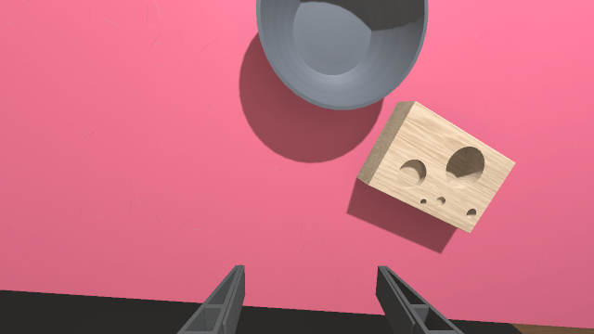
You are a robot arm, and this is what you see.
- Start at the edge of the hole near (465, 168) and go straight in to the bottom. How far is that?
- 21 mm
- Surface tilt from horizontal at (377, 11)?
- 36°
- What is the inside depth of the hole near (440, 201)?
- 3 mm
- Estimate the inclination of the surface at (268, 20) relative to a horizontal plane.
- 58°
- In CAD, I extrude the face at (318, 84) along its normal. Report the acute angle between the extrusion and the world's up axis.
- 44°
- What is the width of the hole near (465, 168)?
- 42 mm
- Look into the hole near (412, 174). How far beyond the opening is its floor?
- 6 mm
